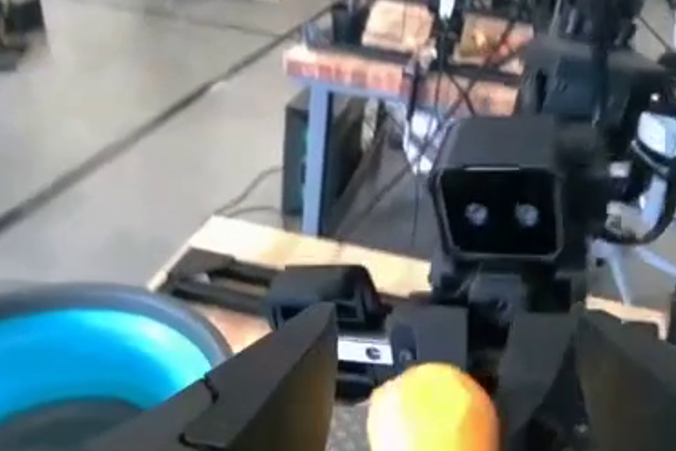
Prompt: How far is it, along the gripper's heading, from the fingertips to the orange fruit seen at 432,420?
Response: about 1.9 centimeters

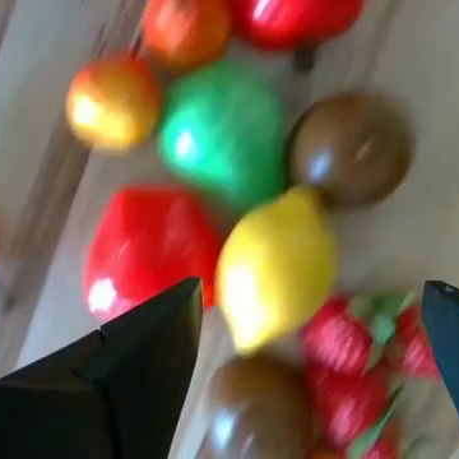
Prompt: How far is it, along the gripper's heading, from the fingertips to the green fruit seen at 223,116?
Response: about 5.9 centimeters

